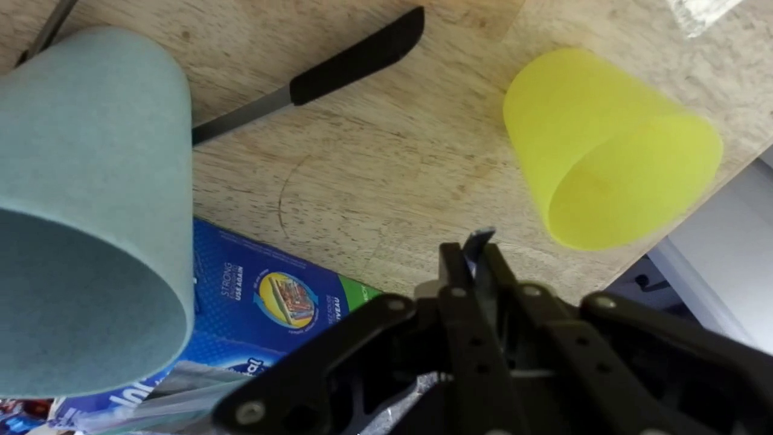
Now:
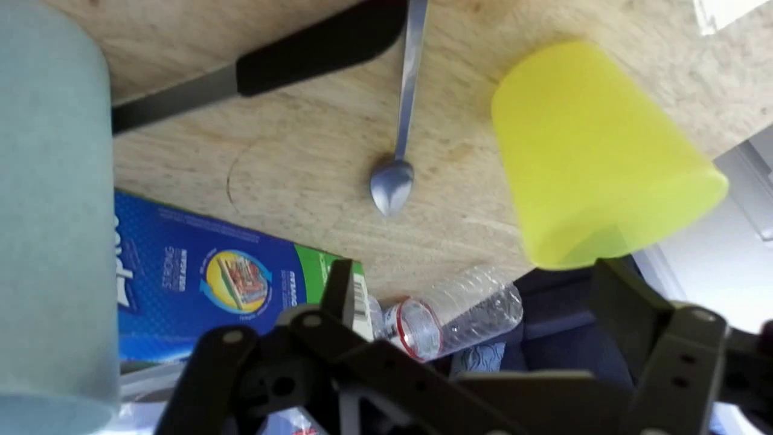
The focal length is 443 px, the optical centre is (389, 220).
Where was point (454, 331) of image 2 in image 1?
hidden
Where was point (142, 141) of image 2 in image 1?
[211, 162]
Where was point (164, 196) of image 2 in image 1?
[225, 220]
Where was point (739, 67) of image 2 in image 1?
[733, 70]
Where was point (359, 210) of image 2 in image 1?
[397, 235]
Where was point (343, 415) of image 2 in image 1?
on the gripper
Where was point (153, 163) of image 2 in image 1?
[218, 184]
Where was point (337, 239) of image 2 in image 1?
[378, 270]
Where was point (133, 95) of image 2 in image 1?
[207, 118]
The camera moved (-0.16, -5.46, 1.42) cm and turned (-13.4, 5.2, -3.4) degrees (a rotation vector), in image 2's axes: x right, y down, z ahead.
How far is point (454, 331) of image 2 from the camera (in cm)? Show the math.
Same point in image 1: hidden, so can't triangulate
Estimated depth ≈ 41.5 cm
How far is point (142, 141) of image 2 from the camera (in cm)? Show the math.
Same point in image 1: (211, 162)
Lens distortion: small
Without the rotation = (211, 162) rotated by (13.4, -5.2, 3.4) degrees = (156, 33)
Disparity in y = 33 - 141 = -108 px
Pixels from centre = 33 - 220 = -187 px
Depth = (focal length · move down - pixels from centre · move ahead) / disparity = (443 · (-5.46) - (-187) · 1.42) / (-108) = (-2418.78 - (-265.54)) / (-108) = -2153.24 / (-108) = 19.9 cm
